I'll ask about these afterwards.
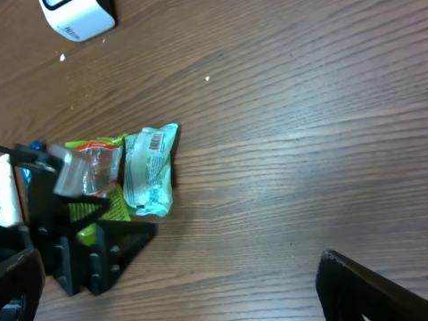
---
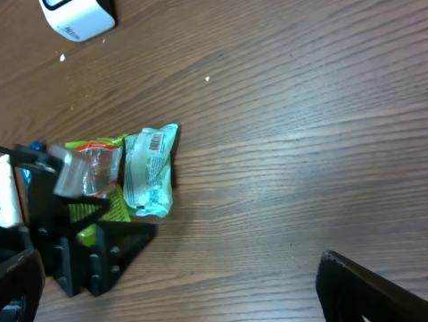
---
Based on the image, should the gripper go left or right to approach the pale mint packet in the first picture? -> left
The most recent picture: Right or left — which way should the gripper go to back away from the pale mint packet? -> right
